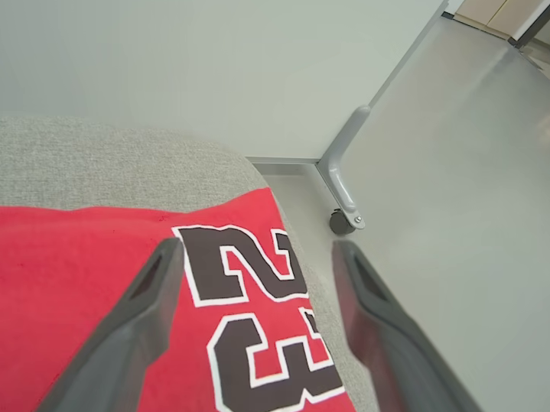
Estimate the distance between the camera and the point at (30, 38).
About 459 mm.

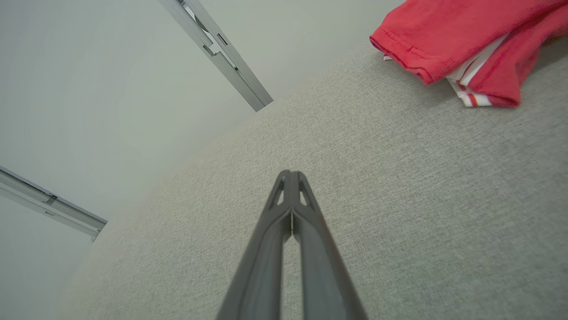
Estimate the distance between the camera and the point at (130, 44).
About 613 mm.

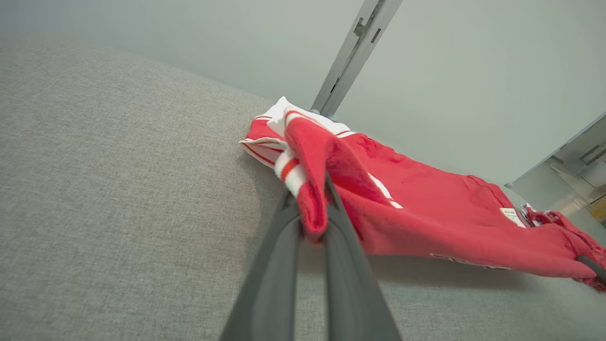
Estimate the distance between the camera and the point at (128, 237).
About 141 mm.

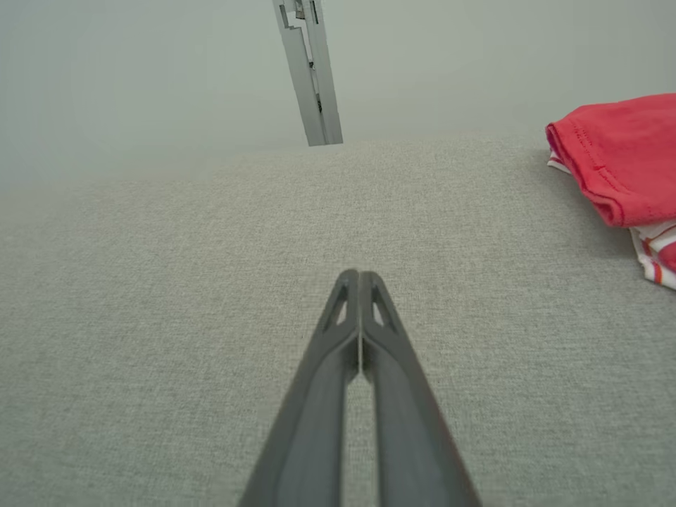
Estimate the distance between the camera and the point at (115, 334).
About 229 mm.

